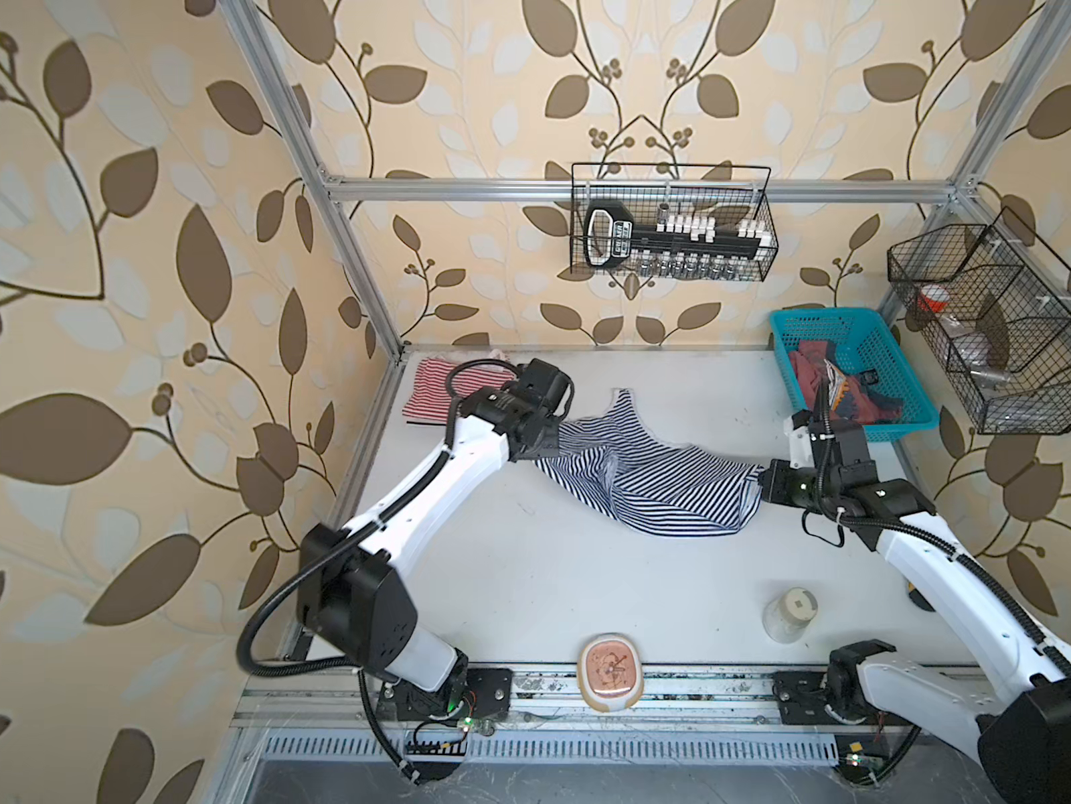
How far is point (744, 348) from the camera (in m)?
1.292
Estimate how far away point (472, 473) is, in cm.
52.3
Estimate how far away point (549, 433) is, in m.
0.753
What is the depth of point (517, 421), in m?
0.567
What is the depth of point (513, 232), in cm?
101.8
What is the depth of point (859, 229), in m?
1.008
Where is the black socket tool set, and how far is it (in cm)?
(677, 246), 84.8 cm
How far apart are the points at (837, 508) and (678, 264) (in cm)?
50.1
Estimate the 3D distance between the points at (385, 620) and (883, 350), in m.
1.124
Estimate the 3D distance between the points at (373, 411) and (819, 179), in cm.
107.7
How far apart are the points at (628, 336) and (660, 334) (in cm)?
7.9
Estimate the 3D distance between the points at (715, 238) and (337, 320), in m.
0.783
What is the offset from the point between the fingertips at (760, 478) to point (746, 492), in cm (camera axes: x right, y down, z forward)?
-2.1, 2.5, 1.1
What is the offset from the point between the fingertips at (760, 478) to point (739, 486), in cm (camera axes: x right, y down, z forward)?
-3.0, 1.6, 1.8
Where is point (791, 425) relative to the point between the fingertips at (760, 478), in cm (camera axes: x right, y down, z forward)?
2.7, -9.3, -6.5
